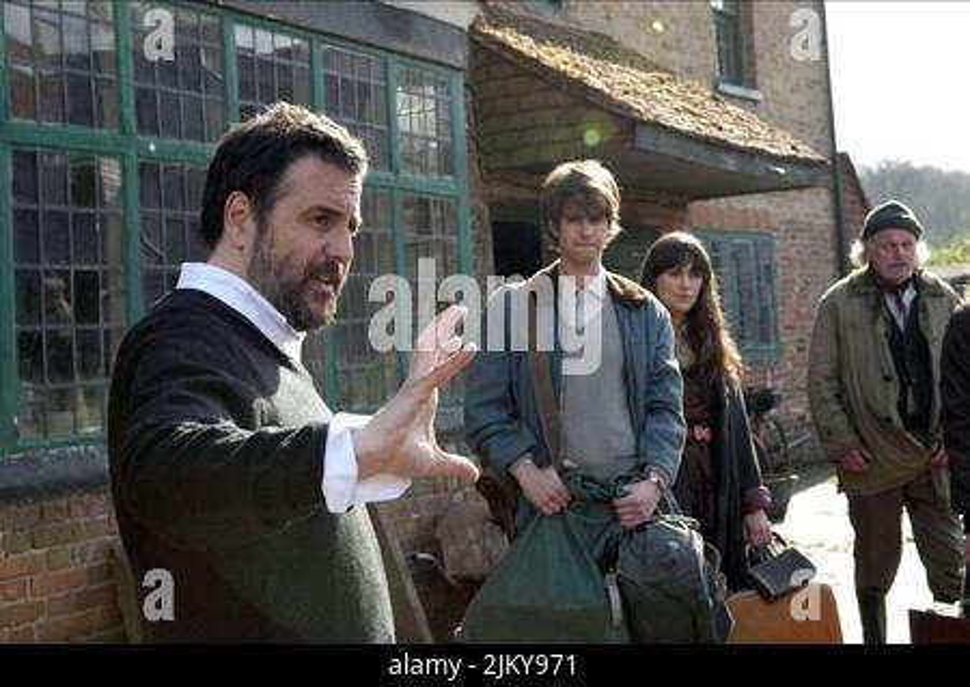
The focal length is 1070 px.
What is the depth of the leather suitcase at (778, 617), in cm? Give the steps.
Endpoints: (729, 613), (838, 612)
Real size: about 35.7 cm
Size in the image = sqrt((838 - 729)^2 + (613 - 612)^2) = 109 px
Depth = focal length * real size / size in the image = 1070 * 35.7 / 109 = 350.4 cm
